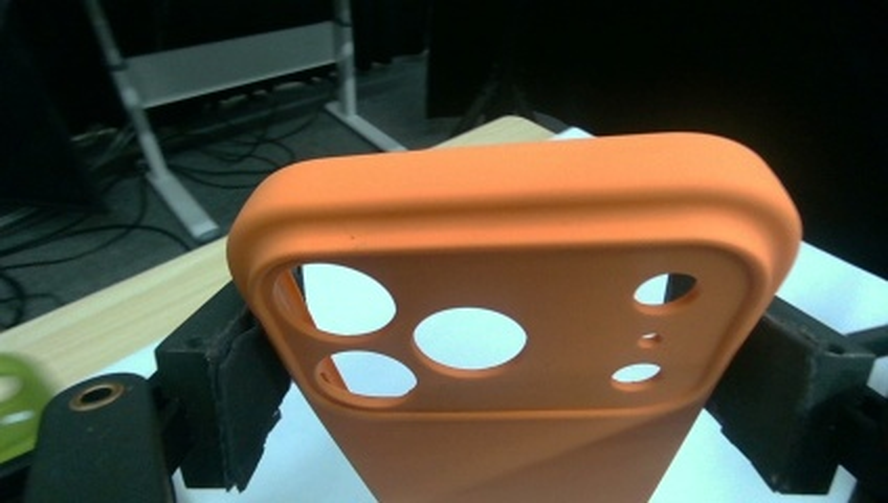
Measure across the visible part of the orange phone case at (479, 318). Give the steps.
Actual size: about 7.1 cm
Endpoints: (258, 318), (757, 318)
Size in pixels = 757 - 258 = 499 px
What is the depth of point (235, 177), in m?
1.614
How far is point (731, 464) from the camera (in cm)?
29.6
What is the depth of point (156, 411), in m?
0.061
